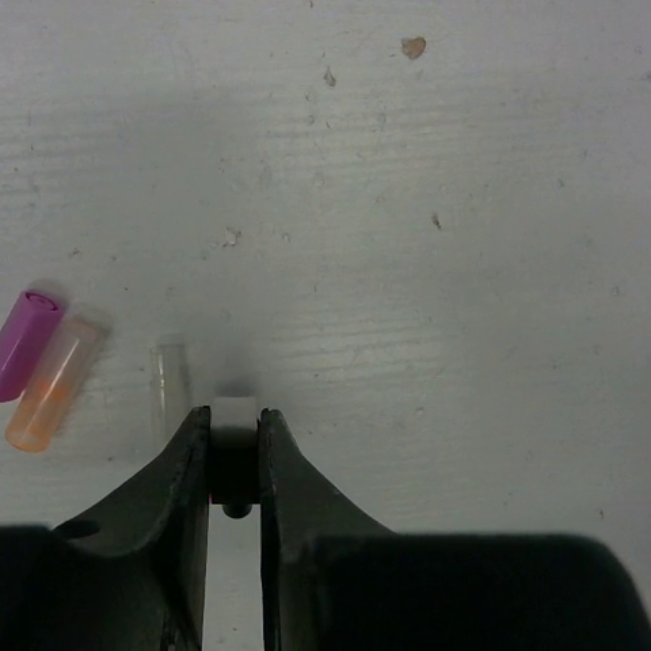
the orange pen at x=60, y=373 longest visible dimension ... 4.1 cm
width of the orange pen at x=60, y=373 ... 1.3 cm
